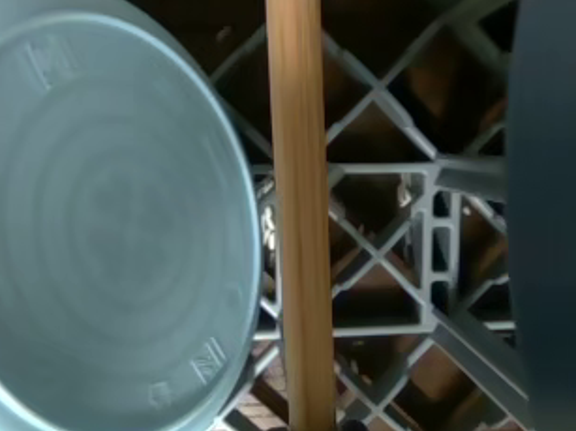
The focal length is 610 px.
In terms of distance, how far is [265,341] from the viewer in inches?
8.21

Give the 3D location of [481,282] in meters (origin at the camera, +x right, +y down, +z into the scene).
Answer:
(0.069, 0.024, 0.211)

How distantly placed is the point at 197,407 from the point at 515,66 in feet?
0.29

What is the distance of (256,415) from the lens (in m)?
0.22

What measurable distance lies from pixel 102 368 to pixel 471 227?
0.472 ft

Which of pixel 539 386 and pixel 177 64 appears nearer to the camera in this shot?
pixel 539 386

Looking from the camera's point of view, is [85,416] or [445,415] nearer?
[85,416]

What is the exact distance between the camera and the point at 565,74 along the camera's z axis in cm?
8.9

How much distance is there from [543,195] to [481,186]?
0.11 m

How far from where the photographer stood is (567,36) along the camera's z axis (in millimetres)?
90

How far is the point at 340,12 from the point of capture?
0.672 ft

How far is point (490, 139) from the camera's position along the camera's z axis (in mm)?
206

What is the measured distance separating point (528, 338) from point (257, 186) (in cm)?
12.0

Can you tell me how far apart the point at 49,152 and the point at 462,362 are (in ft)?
0.51

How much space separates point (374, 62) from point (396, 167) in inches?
1.42

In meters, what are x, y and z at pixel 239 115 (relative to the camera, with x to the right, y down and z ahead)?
(-0.015, -0.032, 0.199)

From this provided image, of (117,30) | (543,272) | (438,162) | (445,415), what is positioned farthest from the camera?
(445,415)

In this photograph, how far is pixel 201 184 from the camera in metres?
0.14

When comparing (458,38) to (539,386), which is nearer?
(539,386)

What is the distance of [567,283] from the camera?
89 mm

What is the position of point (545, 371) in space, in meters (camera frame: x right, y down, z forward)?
(0.040, 0.024, 0.091)

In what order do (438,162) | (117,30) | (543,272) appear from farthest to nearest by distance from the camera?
(438,162) > (117,30) > (543,272)

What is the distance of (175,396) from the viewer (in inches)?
4.76
